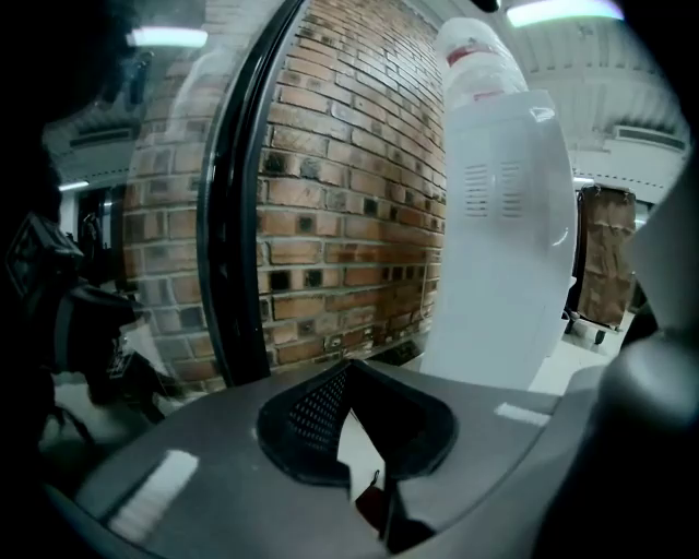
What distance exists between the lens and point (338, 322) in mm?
425

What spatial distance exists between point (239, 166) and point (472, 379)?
0.566 metres

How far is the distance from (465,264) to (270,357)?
492 millimetres

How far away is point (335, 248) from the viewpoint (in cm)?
38.1

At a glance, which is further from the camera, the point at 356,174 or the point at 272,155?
the point at 356,174

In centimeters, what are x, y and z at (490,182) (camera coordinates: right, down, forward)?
(28.9, -19.5, 24.4)

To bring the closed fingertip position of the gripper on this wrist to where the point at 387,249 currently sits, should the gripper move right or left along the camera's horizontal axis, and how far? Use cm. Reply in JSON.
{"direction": "right", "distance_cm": 10.5}

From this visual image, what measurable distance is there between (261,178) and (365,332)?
0.471 metres

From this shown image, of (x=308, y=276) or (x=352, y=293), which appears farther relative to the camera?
(x=352, y=293)

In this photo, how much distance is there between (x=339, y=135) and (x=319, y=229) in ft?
0.781

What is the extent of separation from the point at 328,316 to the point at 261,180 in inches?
13.16

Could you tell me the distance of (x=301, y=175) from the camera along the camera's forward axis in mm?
304

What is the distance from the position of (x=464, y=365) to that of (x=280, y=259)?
0.489m

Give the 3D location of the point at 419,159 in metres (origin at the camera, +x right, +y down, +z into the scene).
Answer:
(0.247, -0.411, 0.470)

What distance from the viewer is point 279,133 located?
25.6 cm

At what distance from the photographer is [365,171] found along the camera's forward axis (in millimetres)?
377

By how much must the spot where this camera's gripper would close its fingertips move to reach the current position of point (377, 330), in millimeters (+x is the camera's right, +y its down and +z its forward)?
(86, 112, 403)

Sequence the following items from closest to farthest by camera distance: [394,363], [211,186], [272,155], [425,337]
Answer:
1. [211,186]
2. [272,155]
3. [394,363]
4. [425,337]

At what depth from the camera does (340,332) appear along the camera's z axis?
0.436 m

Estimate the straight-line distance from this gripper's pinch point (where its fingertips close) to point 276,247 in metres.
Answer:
0.278

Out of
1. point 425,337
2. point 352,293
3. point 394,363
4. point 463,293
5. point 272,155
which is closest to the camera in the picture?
point 272,155

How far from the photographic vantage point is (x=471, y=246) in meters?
0.303

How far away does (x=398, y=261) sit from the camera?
500 millimetres

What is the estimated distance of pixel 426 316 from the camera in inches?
26.12

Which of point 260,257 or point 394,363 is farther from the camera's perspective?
point 394,363

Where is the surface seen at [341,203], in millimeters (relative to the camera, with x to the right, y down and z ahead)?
(-16, -175, 363)

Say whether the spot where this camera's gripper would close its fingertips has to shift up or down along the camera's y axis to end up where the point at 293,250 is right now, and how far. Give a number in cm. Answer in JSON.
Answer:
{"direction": "up", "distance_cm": 11.3}
